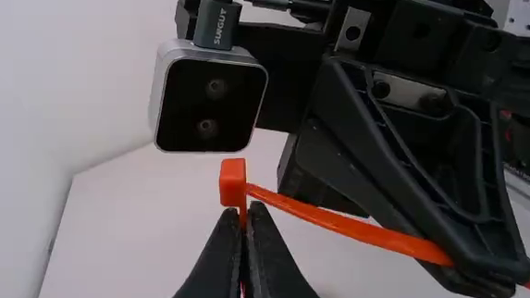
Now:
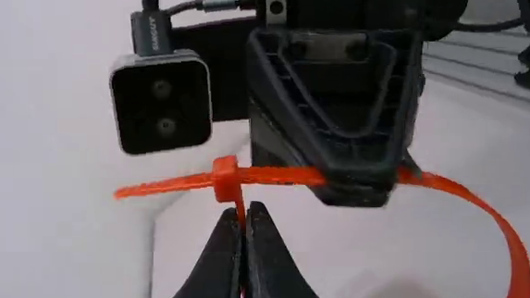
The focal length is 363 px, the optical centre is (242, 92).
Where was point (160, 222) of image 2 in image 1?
[79, 181]
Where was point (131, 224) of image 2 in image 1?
[48, 175]
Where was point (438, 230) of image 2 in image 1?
[359, 250]
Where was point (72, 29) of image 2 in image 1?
out of view
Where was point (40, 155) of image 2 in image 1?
out of view
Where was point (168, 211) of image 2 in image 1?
[91, 172]
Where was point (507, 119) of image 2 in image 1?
hidden
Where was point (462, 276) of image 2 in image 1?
[371, 295]
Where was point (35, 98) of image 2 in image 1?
out of view
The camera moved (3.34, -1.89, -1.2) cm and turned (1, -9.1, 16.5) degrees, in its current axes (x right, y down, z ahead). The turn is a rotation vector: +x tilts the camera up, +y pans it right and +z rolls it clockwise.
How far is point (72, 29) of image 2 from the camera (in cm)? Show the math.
Same point in image 1: out of view, so can't triangulate
Depth ≈ 80.4 cm
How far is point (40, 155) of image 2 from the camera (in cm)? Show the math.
Same point in image 1: out of view, so can't triangulate
Depth ≈ 73.2 cm
